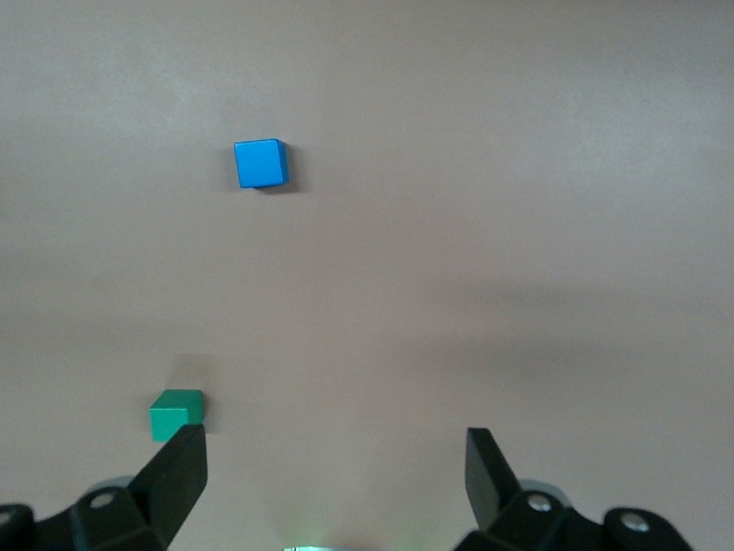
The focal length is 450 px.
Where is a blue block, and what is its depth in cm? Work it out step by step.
Location: (260, 160)
Edges: (237, 166), (286, 160)
Size in pixels = sqrt((286 - 237)**2 + (166 - 160)**2) = 49 px
Real size ~ 5.3 cm
Depth = focal length * real size / size in pixels = 450 * 5.3 / 49 = 48.7 cm
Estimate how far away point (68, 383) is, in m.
0.591
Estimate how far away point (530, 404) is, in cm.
61.7
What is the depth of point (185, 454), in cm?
13.3
